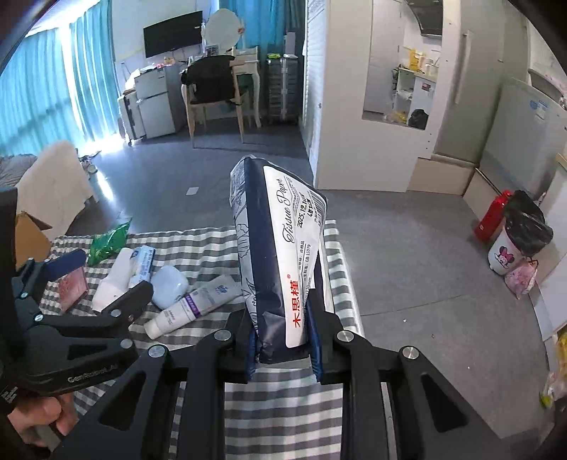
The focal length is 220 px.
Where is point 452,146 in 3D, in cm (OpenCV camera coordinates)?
(108.0, -58.4, 99.7)

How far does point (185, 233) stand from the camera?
0.284m

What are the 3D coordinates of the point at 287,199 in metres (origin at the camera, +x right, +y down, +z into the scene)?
(0.002, -0.019, 0.105)

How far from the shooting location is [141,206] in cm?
116.2

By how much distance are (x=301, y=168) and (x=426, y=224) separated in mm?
858

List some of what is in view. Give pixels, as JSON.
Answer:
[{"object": "black bag", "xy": [521, 241]}, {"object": "red bottle", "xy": [492, 216]}]

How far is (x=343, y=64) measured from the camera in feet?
2.299

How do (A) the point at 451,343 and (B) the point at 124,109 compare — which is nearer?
(A) the point at 451,343

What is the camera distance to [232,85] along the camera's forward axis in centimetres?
128.9

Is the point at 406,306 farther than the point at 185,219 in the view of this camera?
No

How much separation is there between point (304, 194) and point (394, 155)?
118.9 cm

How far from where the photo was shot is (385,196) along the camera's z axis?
119.5 centimetres

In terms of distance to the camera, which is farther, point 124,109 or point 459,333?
point 124,109

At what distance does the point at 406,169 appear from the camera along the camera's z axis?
3.650 ft

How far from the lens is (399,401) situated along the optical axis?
0.048 metres

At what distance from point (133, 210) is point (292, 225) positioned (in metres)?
1.421

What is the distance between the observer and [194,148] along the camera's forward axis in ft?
5.499

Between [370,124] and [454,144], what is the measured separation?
66.9cm
